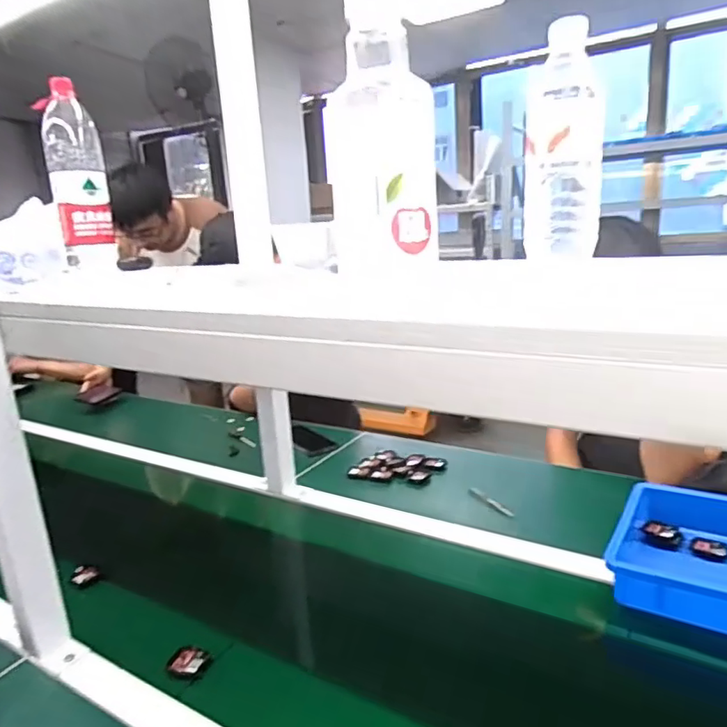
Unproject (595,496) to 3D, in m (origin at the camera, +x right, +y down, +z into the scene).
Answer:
(0.482, 0.275, 1.144)

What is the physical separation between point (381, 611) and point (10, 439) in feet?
2.416

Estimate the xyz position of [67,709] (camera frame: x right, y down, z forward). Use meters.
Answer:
(-0.310, 0.363, 0.578)

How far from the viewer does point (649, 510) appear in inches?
32.22

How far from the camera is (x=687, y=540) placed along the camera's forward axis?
2.543ft

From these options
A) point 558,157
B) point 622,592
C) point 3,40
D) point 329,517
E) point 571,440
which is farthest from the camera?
point 3,40

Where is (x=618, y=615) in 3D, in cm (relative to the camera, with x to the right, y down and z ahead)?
(35.1, 34.6, 75.9)

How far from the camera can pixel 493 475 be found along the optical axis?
3.671ft

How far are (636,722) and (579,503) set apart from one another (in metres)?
0.476

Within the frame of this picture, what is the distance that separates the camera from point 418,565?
1.079m

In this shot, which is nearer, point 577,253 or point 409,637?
point 577,253

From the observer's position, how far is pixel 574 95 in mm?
513

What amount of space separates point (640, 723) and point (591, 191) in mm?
655

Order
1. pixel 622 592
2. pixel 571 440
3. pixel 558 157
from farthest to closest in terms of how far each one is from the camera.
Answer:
1. pixel 571 440
2. pixel 622 592
3. pixel 558 157

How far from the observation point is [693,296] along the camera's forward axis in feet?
2.318

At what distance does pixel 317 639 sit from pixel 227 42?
3.439ft

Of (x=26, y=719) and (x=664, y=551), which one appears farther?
(x=664, y=551)

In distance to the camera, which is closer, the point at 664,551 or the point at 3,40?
the point at 664,551

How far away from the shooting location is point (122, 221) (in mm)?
1532

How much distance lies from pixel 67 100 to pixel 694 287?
983 millimetres

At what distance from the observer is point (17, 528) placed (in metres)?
0.633

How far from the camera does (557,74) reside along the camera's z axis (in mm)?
534

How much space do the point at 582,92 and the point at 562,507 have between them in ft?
2.772
